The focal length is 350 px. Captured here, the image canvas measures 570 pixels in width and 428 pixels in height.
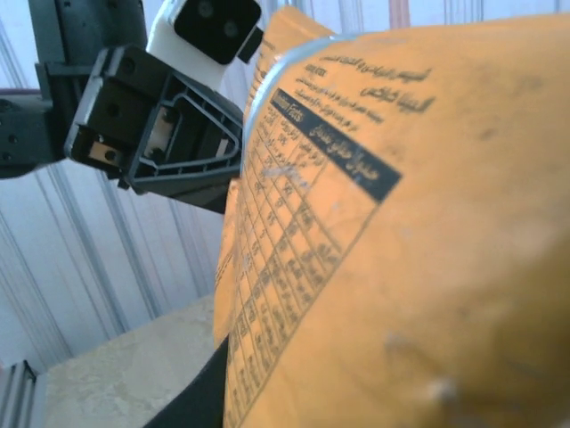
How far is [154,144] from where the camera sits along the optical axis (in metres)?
0.19

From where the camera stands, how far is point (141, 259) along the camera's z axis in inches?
29.76

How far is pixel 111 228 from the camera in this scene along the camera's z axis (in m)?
0.71

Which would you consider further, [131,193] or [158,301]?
[158,301]

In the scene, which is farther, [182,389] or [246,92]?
[246,92]

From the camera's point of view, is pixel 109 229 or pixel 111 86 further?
pixel 109 229

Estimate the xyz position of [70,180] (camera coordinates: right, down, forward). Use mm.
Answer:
(-404, -59, 663)

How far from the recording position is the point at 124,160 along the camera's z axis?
0.21 m

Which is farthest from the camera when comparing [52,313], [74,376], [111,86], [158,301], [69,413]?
[158,301]

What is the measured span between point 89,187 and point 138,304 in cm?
27.4

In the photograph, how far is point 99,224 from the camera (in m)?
0.70

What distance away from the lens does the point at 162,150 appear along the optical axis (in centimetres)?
19.3

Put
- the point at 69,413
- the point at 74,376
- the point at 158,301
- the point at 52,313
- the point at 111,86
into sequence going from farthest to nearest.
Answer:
the point at 158,301, the point at 52,313, the point at 74,376, the point at 69,413, the point at 111,86

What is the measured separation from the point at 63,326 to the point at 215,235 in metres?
0.36

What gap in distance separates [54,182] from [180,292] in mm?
349

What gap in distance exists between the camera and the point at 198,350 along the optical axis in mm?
612

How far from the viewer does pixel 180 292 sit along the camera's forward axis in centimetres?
81.4

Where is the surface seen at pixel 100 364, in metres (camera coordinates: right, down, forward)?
(-0.329, 0.274, 0.627)

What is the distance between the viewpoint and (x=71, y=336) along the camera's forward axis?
0.72 m

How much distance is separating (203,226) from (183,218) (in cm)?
5.0

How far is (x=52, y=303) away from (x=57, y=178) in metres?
0.25

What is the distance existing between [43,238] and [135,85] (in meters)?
0.62

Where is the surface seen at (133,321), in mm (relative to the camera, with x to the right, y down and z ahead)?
(-332, 243, 773)
